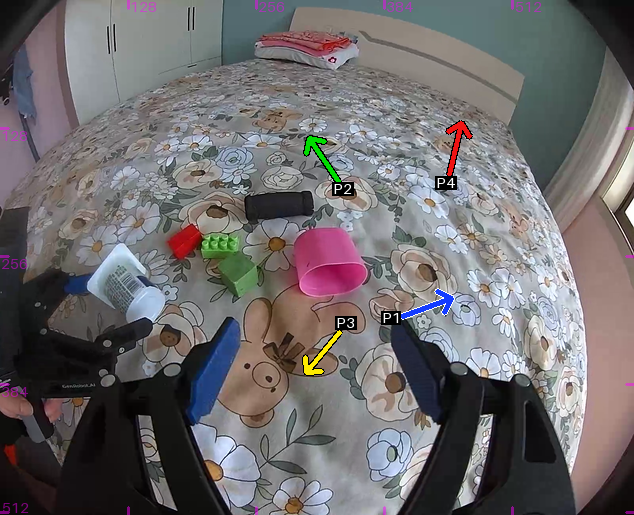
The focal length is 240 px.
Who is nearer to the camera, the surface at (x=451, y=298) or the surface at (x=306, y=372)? The surface at (x=306, y=372).
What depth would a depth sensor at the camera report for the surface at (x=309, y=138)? 17.9 inches.
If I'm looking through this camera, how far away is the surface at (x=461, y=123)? 32.8 inches.
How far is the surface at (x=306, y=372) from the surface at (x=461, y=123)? 46.4 inches.
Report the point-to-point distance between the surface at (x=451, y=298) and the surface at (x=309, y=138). 15.6 inches.
